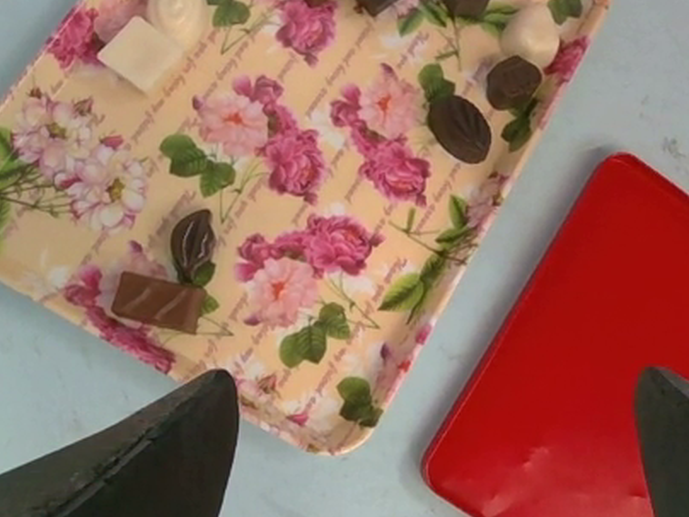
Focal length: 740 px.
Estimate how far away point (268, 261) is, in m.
0.34
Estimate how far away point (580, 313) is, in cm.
37.4
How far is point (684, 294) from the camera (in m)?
0.39
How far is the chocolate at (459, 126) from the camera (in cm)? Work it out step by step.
Actual span ~ 3.7 cm
Opposite edges: (436, 100), (485, 157)
Apparent span = sqrt((485 - 436)**2 + (157 - 100)**2) = 75 px
Depth = focal length * actual span / apparent span = 740 * 3.7 / 75 = 36.5 cm
